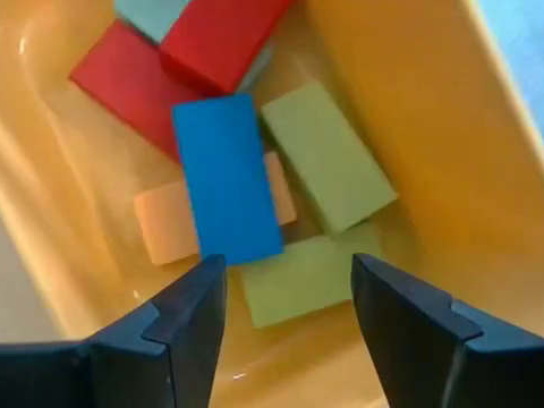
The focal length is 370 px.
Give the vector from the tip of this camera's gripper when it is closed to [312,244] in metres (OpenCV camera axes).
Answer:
(0.010, -0.002, 0.043)

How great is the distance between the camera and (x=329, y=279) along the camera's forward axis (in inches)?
6.04

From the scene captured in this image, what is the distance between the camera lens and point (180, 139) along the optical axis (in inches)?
5.46

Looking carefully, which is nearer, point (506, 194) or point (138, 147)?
point (506, 194)

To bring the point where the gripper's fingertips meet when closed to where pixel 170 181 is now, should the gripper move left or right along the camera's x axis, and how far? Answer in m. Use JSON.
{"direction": "left", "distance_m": 0.050}

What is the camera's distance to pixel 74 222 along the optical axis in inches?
5.94

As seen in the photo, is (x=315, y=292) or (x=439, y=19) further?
(x=315, y=292)

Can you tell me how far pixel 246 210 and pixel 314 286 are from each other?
4.3cm

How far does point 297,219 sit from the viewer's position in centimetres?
16.1

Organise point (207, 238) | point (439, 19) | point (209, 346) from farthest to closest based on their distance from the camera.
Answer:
point (207, 238) > point (439, 19) > point (209, 346)

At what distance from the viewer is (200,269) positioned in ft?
0.305

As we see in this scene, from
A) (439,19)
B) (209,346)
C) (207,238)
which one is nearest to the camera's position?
(209,346)

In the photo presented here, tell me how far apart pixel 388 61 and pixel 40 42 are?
0.141 meters

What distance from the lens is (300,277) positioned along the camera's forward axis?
15.3cm

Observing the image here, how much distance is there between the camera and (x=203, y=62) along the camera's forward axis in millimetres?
141

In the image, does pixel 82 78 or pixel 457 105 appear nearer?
pixel 457 105

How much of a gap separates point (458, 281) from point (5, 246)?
0.606 ft

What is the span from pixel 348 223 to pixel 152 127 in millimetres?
88

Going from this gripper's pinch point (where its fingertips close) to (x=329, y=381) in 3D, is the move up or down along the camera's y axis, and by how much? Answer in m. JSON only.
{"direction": "down", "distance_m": 0.046}

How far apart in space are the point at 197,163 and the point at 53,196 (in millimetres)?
64

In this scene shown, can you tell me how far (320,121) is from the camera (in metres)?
0.157

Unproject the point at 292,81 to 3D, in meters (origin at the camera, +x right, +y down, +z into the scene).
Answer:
(0.009, -0.054, 0.164)

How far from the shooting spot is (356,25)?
141 millimetres

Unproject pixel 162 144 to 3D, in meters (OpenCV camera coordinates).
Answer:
(-0.044, -0.024, 0.148)

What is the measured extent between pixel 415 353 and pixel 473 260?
86 mm

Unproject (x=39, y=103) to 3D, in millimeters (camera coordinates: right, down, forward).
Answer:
(-97, -42, 150)

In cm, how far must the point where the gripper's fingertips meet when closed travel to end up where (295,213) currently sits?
4.6
